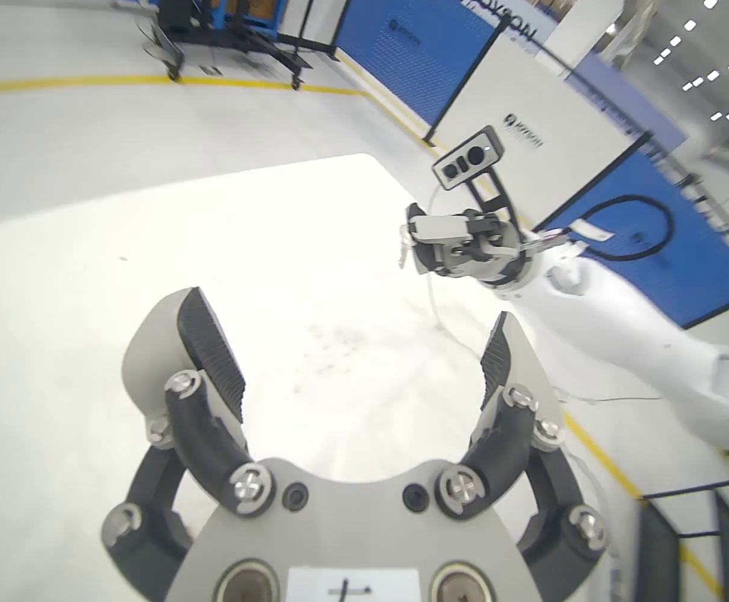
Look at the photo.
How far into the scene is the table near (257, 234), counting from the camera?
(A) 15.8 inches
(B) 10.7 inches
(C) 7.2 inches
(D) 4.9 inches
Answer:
A
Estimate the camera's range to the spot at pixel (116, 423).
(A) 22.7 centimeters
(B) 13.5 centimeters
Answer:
A
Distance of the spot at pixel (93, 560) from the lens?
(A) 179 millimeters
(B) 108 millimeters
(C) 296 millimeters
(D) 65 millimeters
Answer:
A
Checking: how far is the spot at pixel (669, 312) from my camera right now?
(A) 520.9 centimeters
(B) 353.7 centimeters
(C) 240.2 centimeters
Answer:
C
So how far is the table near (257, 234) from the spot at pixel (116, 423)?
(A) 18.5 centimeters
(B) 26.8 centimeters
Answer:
B
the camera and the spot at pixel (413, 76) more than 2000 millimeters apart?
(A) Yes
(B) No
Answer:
A
